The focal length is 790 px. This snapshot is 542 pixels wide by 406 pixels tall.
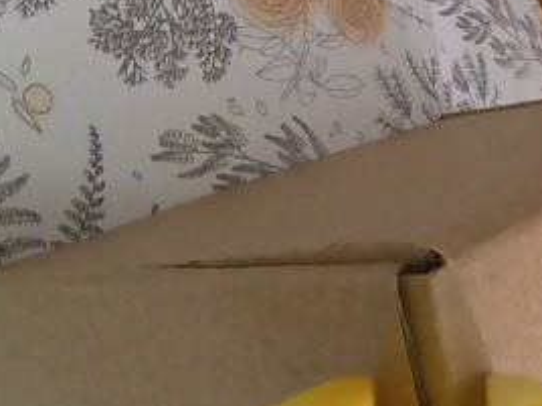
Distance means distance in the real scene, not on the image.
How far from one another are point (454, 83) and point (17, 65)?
0.183 meters

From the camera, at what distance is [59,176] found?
8.31 inches

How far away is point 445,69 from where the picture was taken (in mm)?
320

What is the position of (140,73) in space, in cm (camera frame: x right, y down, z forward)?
(-3.5, -3.6, 22.6)

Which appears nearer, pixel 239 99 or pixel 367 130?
pixel 239 99

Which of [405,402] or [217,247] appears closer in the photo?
[405,402]

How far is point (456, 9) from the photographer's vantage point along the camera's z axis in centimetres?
32.4

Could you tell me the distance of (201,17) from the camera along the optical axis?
239mm

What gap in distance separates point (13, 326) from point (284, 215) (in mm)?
54

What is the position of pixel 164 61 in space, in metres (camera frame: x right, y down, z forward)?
(-0.030, -0.041, 0.231)

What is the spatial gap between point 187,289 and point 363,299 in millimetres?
33

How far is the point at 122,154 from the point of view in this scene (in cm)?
22.2

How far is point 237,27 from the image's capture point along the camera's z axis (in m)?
0.247

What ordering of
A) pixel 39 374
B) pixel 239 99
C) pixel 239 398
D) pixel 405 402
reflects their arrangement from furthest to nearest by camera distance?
pixel 239 99 → pixel 39 374 → pixel 239 398 → pixel 405 402

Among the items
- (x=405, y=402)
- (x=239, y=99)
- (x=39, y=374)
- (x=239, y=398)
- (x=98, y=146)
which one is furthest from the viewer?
(x=239, y=99)

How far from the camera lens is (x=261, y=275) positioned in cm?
10.6

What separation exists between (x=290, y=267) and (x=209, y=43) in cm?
14.9

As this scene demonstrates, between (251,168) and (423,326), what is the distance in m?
0.166

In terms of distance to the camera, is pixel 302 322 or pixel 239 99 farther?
pixel 239 99

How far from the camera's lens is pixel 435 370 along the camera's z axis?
89 millimetres

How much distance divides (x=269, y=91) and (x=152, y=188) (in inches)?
2.07

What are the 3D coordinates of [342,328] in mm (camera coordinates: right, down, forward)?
(9, 15, 97)

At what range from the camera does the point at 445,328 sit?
8.8cm
